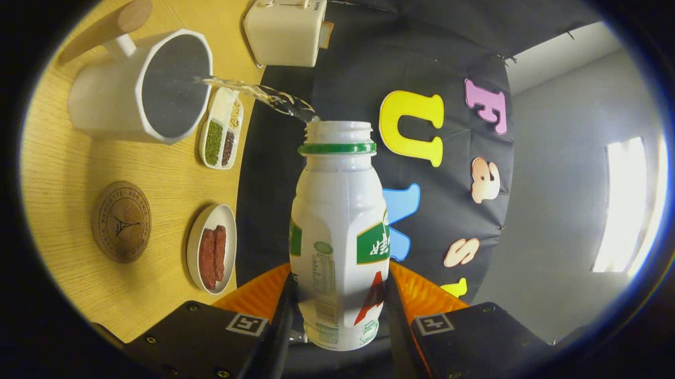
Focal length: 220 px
Looking at this photo, what's the depth of the cream toaster @ [285, 31], in cm? Digits only.
34.6
Camera distance of the point at [351, 296], in cm? Digits only.
10.3
nearer the camera? the white plastic bottle @ [338, 222] or the point at [211, 212]
white plastic bottle @ [338, 222]
Quick one: depth of the point at [334, 328], in cm? Digits only.
11.0
